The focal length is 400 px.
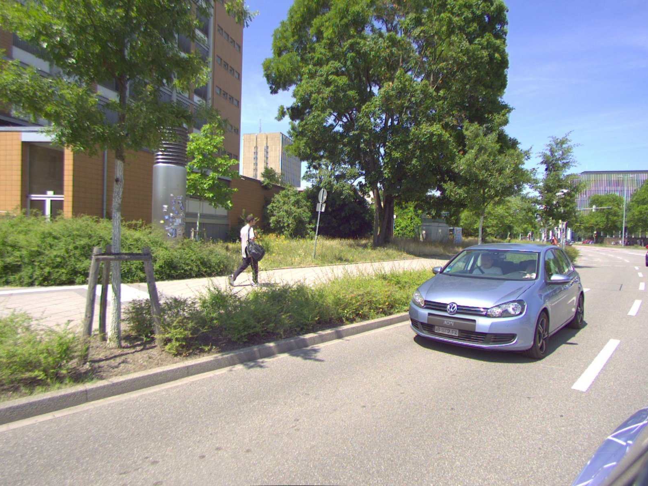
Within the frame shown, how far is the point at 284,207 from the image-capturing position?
3110 cm

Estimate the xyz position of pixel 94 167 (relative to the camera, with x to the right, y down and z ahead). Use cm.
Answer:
(-975, -307, 1640)

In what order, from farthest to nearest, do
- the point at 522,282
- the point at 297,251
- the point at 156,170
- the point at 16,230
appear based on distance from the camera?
the point at 297,251 → the point at 156,170 → the point at 16,230 → the point at 522,282

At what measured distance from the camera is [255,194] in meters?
30.4

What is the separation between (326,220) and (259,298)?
29.2 m

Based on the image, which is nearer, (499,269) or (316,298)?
(316,298)

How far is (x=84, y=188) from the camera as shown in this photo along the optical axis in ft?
52.6

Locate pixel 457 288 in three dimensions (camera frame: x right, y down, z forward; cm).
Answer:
(183, 60, 569)

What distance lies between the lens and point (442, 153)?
24.3 metres

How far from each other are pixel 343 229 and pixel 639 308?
27385mm

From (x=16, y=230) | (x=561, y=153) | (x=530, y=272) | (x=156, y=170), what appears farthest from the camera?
(x=561, y=153)

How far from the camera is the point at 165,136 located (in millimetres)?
4880

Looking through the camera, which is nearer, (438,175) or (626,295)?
(626,295)

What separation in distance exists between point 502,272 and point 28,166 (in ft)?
60.3

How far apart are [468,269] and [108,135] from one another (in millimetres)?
6159

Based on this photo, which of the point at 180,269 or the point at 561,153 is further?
the point at 561,153

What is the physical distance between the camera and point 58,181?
17690 mm

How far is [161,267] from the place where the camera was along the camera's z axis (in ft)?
33.6

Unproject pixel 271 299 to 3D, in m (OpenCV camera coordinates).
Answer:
(-0.87, 0.90, 6.66)

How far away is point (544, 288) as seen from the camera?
5630 millimetres

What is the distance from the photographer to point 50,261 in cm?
849

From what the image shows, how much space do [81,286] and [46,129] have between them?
570cm

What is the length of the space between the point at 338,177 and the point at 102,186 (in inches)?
504
